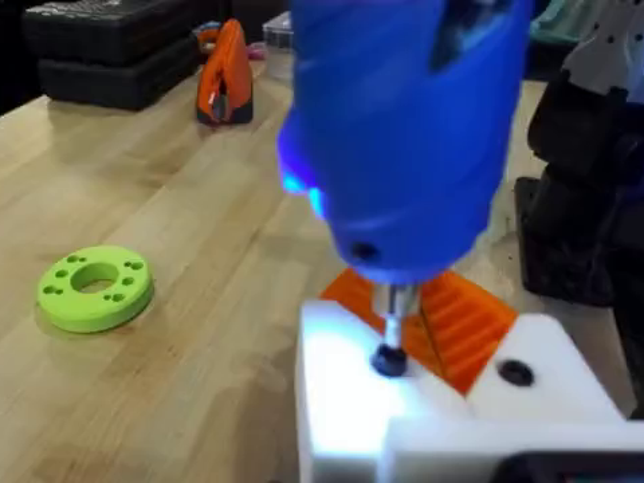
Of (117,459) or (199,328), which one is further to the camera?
(199,328)

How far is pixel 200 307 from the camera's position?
1.291ft

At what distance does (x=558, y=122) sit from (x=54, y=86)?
0.67 meters

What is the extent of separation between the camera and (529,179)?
0.57 metres

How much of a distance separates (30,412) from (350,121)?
30.9cm

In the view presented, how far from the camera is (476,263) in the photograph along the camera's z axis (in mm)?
467

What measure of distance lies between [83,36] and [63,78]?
0.08 meters

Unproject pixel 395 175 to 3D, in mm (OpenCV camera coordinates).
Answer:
(17, -16, 118)

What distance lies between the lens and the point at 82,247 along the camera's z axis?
44.4 centimetres

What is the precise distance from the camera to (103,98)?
698 mm

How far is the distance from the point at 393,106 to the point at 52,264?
0.41 meters

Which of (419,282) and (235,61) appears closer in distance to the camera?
(419,282)

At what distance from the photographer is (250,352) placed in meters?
0.36

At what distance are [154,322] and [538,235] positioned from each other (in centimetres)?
36.4

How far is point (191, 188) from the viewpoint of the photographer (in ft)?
1.78

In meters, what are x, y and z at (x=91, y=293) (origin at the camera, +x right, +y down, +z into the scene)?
(-0.192, 0.043, 0.392)

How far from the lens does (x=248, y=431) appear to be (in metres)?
0.31

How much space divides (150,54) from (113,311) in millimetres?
507

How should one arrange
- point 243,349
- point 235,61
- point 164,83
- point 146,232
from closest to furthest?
point 243,349 < point 146,232 < point 235,61 < point 164,83

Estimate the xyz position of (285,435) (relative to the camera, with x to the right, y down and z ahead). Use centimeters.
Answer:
(-2.4, 12.3, 30.9)

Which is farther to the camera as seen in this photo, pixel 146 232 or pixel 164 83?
pixel 164 83

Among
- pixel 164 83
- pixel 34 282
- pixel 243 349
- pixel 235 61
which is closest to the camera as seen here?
pixel 243 349

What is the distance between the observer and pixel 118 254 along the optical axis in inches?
16.00
